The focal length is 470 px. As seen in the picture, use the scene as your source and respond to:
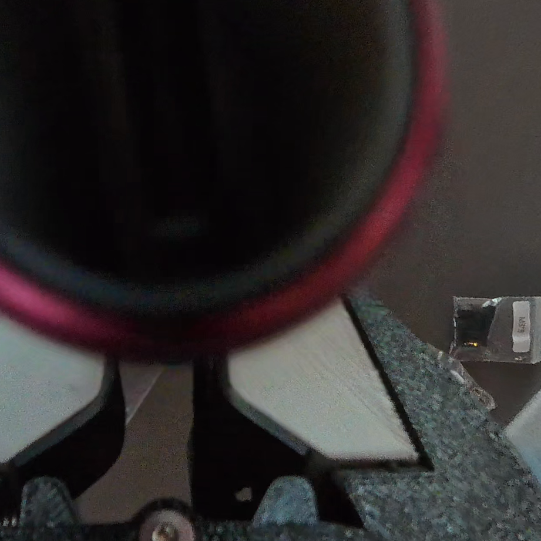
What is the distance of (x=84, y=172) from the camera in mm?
42

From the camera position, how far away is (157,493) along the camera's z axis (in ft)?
0.918

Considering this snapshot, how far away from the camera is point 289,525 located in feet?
0.187

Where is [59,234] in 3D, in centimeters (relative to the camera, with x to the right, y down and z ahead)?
(-2.1, -0.4, 4.2)

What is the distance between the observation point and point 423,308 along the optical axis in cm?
30.9

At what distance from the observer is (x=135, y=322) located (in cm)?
4.4

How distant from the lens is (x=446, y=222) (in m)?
0.305

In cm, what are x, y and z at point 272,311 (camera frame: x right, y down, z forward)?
(0.0, 0.4, 4.9)

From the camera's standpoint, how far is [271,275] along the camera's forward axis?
0.047 meters

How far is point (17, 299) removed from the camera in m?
0.041

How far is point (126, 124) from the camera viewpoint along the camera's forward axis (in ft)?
0.139

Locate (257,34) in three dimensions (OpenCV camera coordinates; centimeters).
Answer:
(-0.2, -2.2, 4.3)
